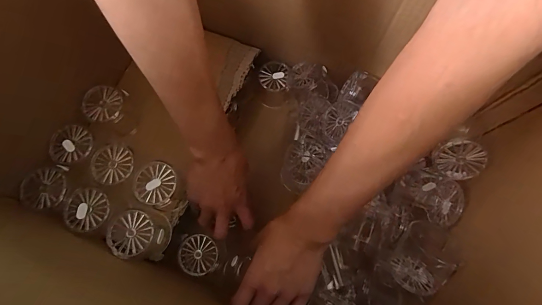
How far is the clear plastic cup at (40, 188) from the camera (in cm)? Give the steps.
Edges: (19, 188), (66, 188)
True size ≈ 5.5 cm
Apparent size = 66 - 19 = 47 px
Focal length ≈ 320 px
Depth = focal length × true size / apparent size = 320 × 5.5 / 47 = 37.4 cm
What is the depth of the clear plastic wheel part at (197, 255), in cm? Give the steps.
Edges: (197, 233), (197, 276)
True size ≈ 5.6 cm
Apparent size = 276 - 233 = 43 px
Depth = focal length × true size / apparent size = 320 × 5.6 / 43 = 41.7 cm
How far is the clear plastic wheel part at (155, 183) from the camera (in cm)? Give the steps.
Edges: (133, 183), (177, 183)
True size ≈ 5.2 cm
Apparent size = 177 - 133 = 44 px
Depth = focal length × true size / apparent size = 320 × 5.2 / 44 = 37.8 cm
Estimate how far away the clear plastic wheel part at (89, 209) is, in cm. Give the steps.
Edges: (63, 209), (110, 209)
True size ≈ 5.4 cm
Apparent size = 110 - 63 = 47 px
Depth = focal length × true size / apparent size = 320 × 5.4 / 47 = 36.8 cm
